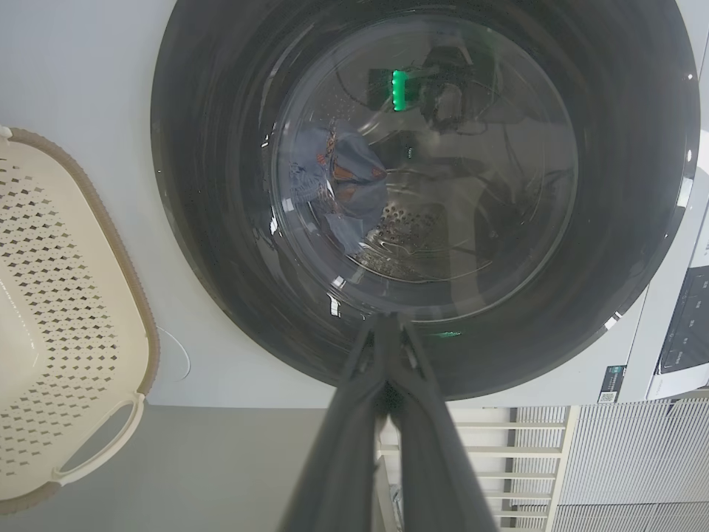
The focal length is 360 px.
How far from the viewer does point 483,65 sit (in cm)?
33.1

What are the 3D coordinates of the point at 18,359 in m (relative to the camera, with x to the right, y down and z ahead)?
(-0.398, 0.111, 0.456)

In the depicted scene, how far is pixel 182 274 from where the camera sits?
471 millimetres

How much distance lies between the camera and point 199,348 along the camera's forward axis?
1.715ft

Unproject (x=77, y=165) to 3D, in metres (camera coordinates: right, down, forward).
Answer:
(-0.282, -0.103, 0.400)

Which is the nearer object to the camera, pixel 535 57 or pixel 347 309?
pixel 535 57

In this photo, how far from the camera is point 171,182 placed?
0.38m

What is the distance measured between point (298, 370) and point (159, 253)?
219 mm

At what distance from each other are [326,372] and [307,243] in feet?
0.52

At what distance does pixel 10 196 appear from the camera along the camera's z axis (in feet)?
1.35

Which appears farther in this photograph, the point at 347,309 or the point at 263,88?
the point at 347,309

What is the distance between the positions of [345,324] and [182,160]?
0.789 feet

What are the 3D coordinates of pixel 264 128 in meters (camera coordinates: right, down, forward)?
(-0.085, -0.133, 0.368)

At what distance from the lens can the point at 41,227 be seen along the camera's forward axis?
0.43 m

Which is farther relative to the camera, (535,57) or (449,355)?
(449,355)

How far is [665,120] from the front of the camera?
284 millimetres

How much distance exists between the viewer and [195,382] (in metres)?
0.56

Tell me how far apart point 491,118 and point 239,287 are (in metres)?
0.32

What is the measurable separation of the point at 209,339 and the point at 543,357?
429mm

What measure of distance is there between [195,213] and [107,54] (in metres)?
0.17

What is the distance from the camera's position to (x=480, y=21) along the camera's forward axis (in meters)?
0.31
